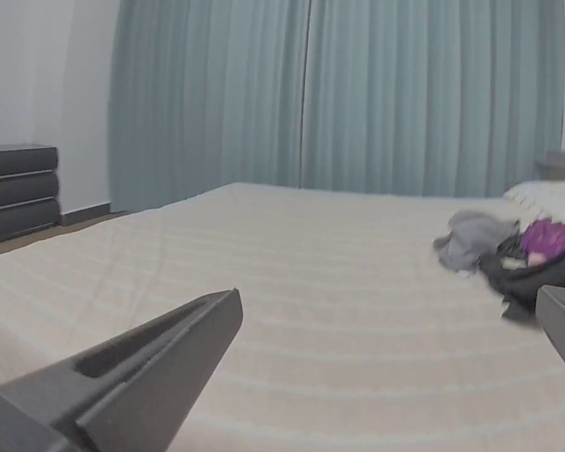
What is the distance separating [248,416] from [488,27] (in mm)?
2123

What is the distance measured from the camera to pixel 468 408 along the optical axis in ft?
1.19

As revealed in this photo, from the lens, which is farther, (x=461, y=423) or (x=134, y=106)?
(x=134, y=106)

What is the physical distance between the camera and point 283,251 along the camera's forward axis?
3.027ft

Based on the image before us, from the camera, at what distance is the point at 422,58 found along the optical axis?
63.02 inches

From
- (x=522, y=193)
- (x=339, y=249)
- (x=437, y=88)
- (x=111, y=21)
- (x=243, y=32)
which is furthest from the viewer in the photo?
(x=111, y=21)

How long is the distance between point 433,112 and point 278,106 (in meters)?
0.98

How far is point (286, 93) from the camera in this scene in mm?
1946

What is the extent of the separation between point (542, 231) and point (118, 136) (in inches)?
110.08

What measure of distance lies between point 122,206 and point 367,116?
207.0 centimetres

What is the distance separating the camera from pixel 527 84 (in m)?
1.43

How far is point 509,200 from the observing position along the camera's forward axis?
53.26 inches

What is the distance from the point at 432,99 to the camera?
165.4 centimetres

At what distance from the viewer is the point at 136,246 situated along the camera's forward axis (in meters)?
0.92

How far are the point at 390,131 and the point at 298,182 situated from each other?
67.1cm

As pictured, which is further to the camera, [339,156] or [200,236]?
[339,156]

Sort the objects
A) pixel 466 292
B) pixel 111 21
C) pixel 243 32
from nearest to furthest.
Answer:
pixel 466 292
pixel 243 32
pixel 111 21

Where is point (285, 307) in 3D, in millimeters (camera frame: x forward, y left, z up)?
(651, -2, -157)

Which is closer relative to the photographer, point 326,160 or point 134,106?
point 326,160

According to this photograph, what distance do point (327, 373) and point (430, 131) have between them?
1.66 meters

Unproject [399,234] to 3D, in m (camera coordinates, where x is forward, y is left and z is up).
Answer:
(1.022, -0.374, -0.037)

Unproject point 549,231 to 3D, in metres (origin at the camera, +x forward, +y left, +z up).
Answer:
(0.670, -0.685, -0.055)

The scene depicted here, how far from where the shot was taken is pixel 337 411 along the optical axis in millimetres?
406
